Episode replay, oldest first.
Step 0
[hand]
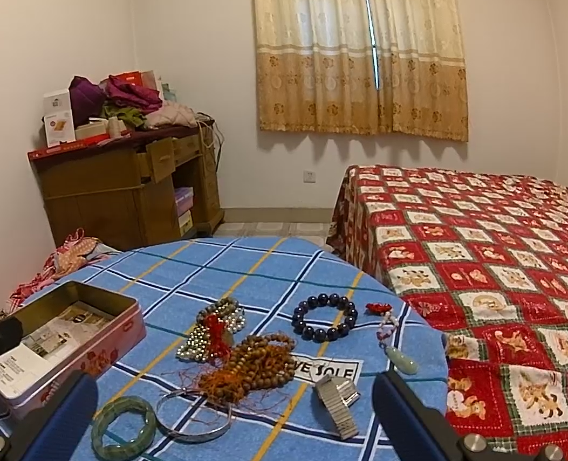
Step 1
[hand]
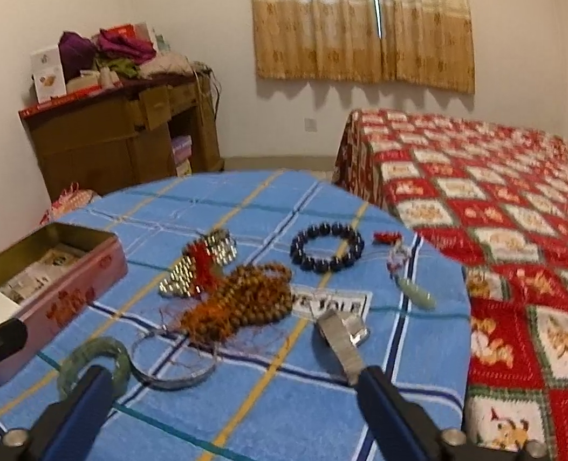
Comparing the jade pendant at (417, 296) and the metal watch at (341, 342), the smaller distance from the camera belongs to the metal watch.
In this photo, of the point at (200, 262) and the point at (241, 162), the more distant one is the point at (241, 162).
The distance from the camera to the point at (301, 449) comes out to 15 cm.
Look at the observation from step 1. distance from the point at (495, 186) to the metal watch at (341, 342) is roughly 52 cm
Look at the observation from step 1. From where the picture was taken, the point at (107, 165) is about 125 cm away.
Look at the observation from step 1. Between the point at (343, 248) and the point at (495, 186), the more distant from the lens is the point at (495, 186).
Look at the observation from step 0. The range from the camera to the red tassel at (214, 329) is 34 cm.
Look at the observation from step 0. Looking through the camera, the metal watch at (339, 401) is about 24 cm away.
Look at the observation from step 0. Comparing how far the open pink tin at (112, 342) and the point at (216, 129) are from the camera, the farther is the point at (216, 129).
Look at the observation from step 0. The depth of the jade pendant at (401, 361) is 29 cm.
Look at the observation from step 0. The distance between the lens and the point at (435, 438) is 7 cm.
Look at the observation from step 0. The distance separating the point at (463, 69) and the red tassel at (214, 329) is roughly 243 cm.
